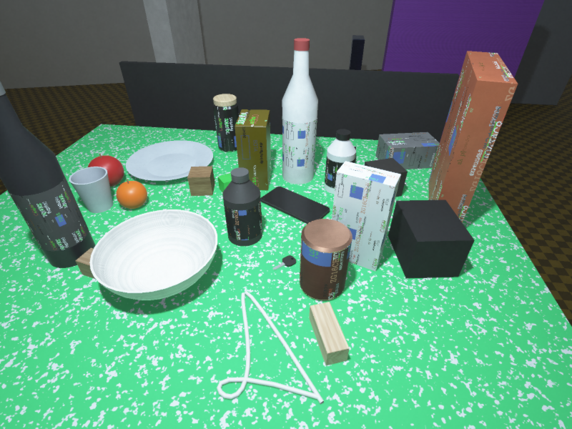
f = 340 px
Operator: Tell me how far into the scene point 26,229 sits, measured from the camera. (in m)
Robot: 0.673
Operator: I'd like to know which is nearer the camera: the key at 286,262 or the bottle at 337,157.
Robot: key
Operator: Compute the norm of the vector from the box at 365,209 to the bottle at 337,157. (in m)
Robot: 0.222
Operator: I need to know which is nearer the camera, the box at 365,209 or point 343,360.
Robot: point 343,360
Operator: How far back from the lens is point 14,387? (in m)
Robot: 0.428
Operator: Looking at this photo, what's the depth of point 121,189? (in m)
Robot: 0.696
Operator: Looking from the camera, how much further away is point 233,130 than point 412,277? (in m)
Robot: 0.327
